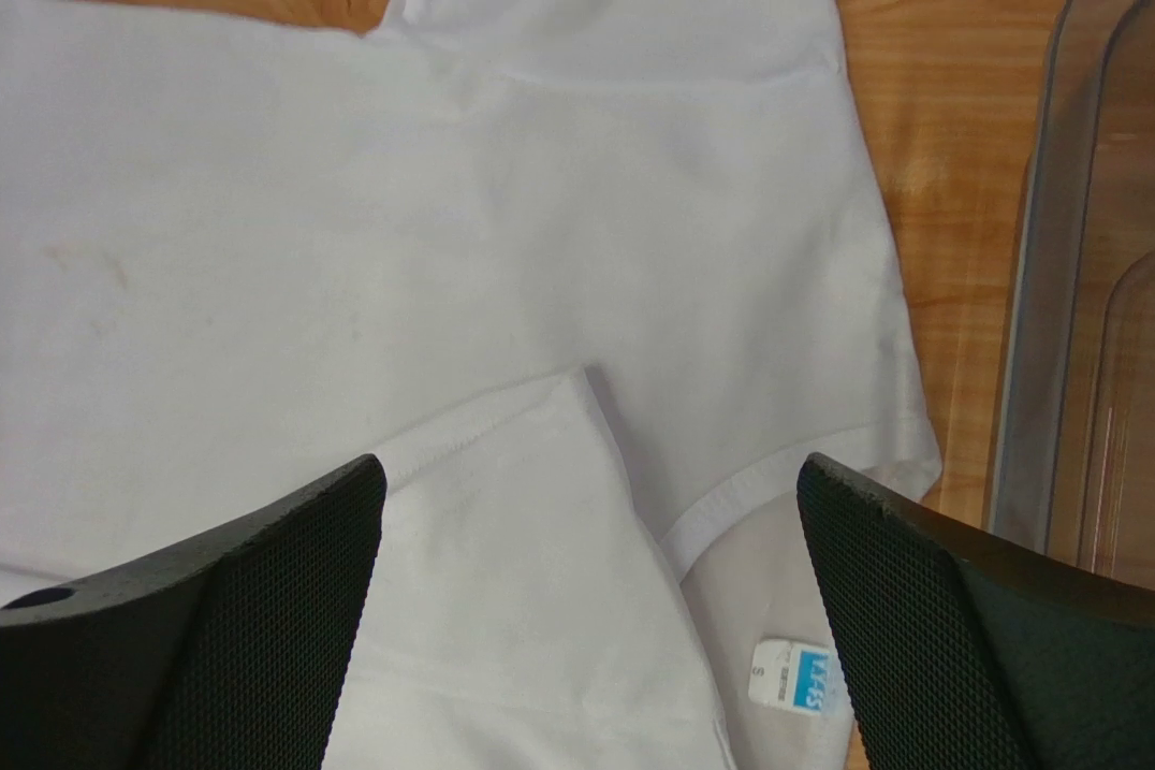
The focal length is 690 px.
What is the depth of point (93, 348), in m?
0.308
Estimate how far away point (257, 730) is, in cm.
9.3
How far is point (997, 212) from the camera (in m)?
0.241
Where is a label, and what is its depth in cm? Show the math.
Location: (790, 667)
Edge pixels: (751, 667), (833, 685)
Size in pixels = sqrt((833 - 751)^2 + (685 - 667)^2) = 84 px
Physical size ≈ 2.9 cm
Depth = focal length * physical size / size in pixels = 690 * 2.9 / 84 = 23.8 cm
